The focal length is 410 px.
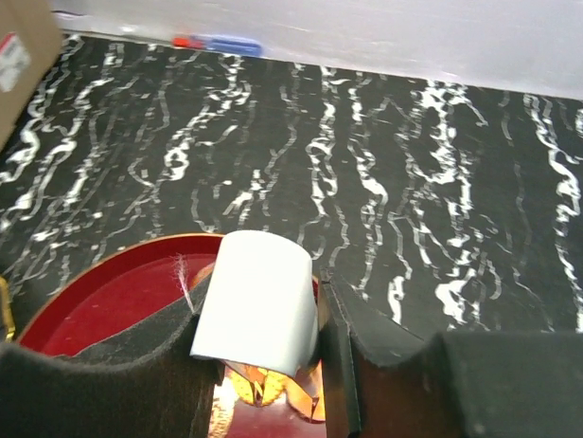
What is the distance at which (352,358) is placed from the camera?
0.073 metres

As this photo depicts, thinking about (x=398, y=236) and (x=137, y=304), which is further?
(x=398, y=236)

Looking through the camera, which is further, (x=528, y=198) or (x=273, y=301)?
(x=528, y=198)

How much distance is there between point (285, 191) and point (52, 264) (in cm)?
24.0

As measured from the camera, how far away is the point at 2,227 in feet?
1.352

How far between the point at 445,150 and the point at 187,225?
0.989ft

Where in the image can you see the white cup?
(256, 279)

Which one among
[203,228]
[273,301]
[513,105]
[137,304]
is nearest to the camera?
[273,301]

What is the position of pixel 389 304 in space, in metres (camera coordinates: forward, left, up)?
(0.385, -0.092, -0.081)

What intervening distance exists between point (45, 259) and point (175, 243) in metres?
0.131

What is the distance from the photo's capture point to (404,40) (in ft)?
1.644

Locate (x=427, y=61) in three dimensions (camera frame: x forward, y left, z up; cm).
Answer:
(51.7, -17.1, 19.8)

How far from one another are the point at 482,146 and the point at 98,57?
0.490m

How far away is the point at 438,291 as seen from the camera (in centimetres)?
39.2

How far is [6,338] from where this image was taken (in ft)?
1.072

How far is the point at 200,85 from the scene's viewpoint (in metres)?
0.510

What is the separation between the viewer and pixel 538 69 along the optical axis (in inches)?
19.98

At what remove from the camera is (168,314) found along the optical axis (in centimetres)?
9.8
